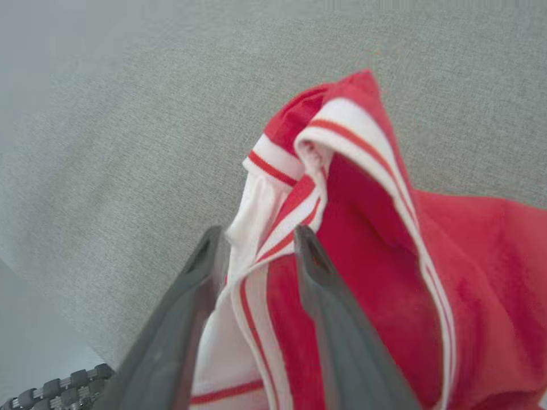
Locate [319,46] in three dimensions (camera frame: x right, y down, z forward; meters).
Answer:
(0.037, -0.128, 0.225)

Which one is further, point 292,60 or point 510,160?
point 292,60

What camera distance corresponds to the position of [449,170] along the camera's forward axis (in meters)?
0.167

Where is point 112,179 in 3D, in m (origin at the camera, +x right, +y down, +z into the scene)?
(-0.134, -0.021, 0.228)

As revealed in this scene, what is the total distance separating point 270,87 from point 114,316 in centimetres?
20.8

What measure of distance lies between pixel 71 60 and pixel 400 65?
0.347 metres

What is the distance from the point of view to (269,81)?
221mm

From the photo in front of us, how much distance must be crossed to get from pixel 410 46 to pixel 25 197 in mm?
359

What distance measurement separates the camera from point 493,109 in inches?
6.95

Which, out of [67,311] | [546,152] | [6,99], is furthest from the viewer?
[6,99]

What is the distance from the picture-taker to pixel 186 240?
19.4 cm

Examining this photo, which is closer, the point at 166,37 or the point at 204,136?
the point at 204,136

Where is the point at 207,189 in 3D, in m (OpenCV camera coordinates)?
(-0.048, -0.011, 0.201)

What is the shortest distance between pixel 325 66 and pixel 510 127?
0.425 ft

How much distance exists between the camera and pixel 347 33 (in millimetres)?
226

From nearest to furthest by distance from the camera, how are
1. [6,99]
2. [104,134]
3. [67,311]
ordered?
[67,311], [104,134], [6,99]

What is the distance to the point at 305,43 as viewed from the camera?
0.753 feet

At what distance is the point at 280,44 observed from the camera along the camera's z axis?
0.770ft

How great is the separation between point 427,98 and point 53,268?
0.315 m

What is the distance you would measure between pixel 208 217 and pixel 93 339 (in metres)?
0.126

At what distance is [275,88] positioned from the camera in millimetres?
217

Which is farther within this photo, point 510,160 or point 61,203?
point 61,203

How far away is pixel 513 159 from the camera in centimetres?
16.3
